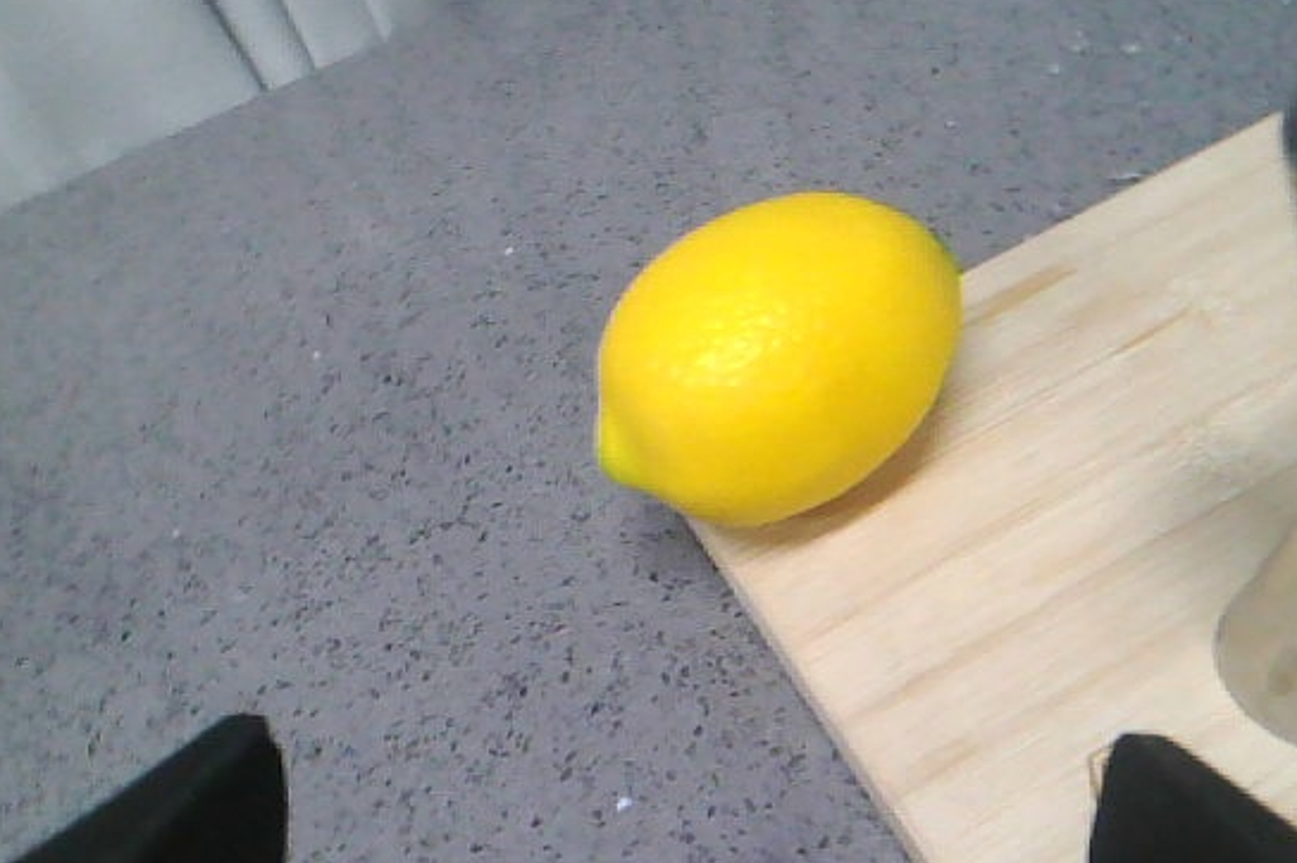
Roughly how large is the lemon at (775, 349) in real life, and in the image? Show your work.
Actual size ≈ 7.6 cm
Endpoints: (698, 516), (847, 196)
Size in the image = sqrt((847 - 698)^2 + (516 - 196)^2) = 353 px
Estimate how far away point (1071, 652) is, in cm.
23.2
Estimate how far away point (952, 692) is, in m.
0.233
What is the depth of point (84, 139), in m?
0.514
